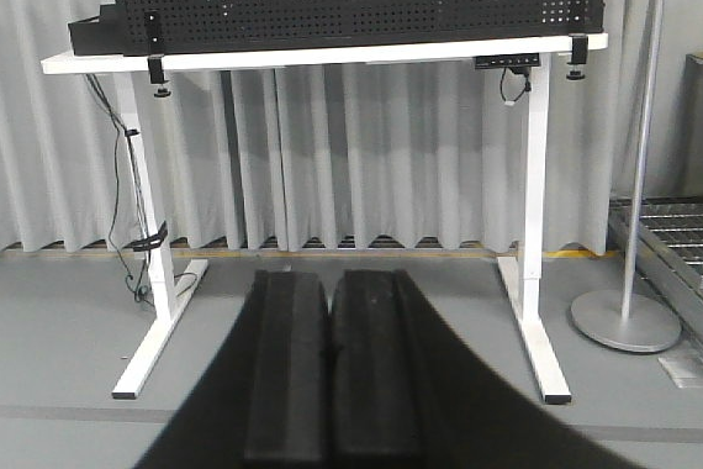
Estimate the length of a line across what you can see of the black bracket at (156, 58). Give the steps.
True size ≈ 18.0 cm
Endpoints: (150, 11), (161, 97)
Size in pixels = √((161 − 150)² + (97 − 11)²) = 87 px
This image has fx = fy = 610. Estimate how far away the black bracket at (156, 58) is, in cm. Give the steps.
Depth = focal length × true size ÷ size in pixels = 610 × 18.0 ÷ 87 = 126.2 cm
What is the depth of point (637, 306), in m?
1.747
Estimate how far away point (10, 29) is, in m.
2.046
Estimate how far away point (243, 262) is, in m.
2.164
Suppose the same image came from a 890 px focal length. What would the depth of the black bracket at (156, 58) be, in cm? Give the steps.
Depth = focal length × true size ÷ size in pixels = 890 × 18.0 ÷ 87 = 184.1 cm
